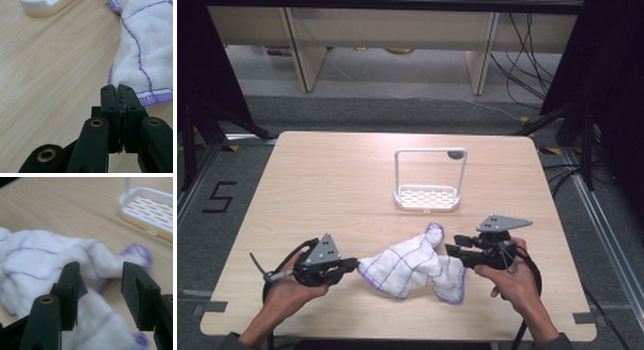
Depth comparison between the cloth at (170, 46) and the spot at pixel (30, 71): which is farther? The spot at pixel (30, 71)
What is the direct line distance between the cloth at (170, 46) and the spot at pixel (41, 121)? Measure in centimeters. ~13.6 centimeters
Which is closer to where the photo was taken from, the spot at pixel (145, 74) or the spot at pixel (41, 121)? The spot at pixel (145, 74)
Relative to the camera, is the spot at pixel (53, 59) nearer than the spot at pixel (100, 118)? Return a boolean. False
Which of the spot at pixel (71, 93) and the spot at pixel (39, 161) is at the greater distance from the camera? The spot at pixel (71, 93)
